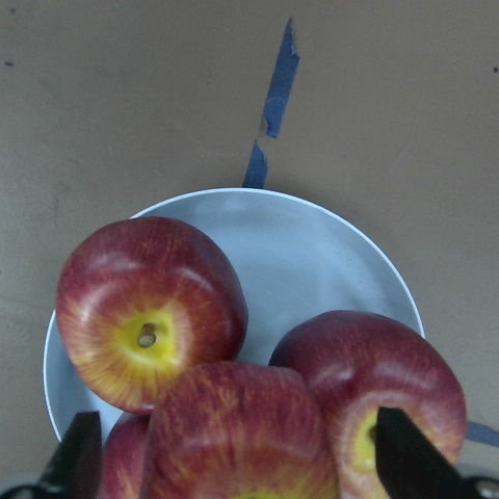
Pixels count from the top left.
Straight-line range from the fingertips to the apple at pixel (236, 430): 4 cm.
